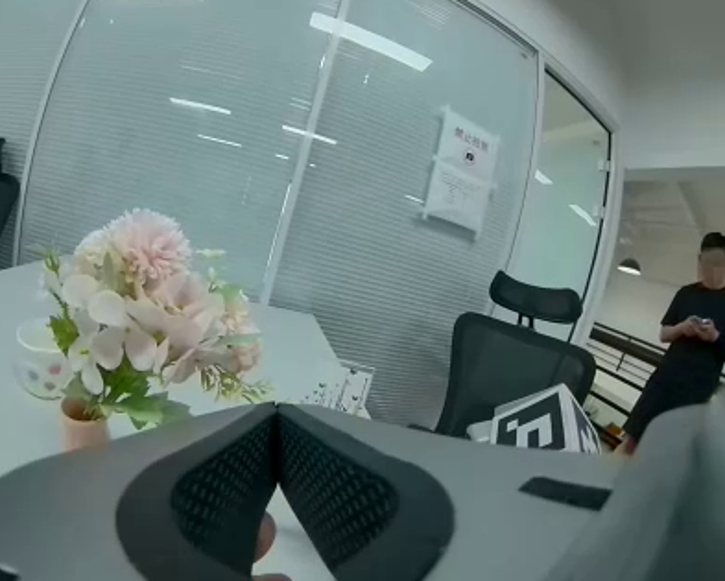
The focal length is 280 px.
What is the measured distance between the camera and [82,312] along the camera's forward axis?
0.098 metres

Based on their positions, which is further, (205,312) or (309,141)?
(309,141)

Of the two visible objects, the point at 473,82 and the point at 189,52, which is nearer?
the point at 189,52

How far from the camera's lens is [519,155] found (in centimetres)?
128.9

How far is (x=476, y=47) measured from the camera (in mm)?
1075

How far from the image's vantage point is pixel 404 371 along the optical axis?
1.343 meters

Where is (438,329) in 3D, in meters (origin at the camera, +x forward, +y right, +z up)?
(1.344, 0.355, -0.181)

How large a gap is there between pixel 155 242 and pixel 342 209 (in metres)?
0.943

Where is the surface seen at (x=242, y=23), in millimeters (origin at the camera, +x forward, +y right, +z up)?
(704, -384, 1015)

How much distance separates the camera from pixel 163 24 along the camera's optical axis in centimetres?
58.8

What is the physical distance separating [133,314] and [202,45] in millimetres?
1168

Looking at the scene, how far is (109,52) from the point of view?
535 millimetres

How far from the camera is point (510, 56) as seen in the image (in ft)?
3.790

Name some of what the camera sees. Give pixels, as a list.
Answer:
- person (700, 331)

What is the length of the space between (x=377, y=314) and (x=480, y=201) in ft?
2.267

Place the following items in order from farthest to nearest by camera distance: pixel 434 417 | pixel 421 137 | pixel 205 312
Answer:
pixel 434 417 > pixel 421 137 > pixel 205 312

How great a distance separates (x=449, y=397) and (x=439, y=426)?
10.0 centimetres

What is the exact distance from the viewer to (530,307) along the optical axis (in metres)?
1.053
